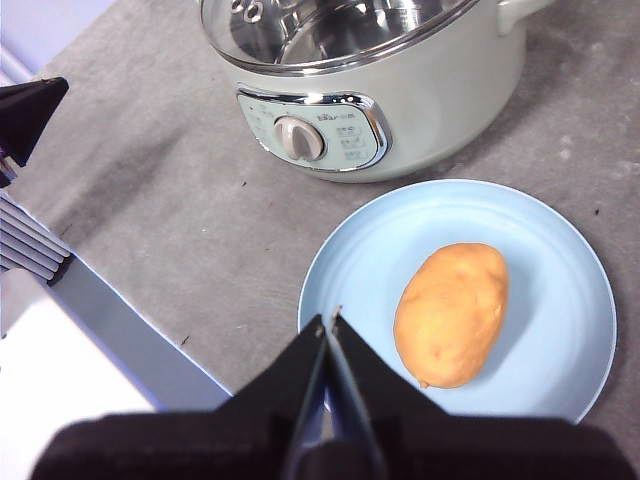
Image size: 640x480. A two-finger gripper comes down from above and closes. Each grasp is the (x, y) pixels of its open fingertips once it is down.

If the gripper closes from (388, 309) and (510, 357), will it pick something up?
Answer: Yes

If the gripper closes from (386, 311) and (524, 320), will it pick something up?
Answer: Yes

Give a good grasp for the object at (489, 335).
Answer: [[391, 295], [519, 340]]

